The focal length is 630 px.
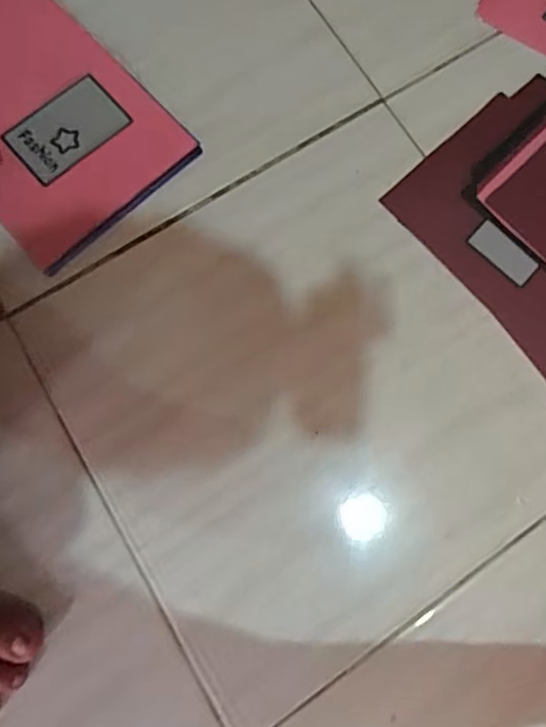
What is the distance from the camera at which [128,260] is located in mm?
598

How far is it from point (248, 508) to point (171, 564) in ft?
0.233

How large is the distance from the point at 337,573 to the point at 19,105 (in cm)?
50.7

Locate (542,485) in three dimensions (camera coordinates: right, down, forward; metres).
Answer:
(0.234, 0.103, 0.533)

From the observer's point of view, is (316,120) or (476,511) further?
(316,120)

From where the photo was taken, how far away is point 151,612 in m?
0.561

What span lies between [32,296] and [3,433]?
4.62 inches

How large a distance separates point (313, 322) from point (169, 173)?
197mm

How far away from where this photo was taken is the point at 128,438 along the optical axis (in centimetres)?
58.1

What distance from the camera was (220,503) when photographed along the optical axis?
565 mm

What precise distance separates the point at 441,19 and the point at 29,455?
0.562m

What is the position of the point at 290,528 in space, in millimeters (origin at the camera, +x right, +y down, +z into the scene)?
(21, 130, 556)

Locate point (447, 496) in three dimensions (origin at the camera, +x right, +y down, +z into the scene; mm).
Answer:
(151, 110, 543)

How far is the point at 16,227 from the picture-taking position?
607 mm

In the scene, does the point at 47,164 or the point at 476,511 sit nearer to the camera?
the point at 476,511

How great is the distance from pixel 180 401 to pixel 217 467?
65 millimetres

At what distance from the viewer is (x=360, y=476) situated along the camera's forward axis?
0.555 m

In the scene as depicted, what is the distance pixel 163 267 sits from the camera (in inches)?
23.42

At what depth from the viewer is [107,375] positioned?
1.941ft

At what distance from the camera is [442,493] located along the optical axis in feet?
1.783
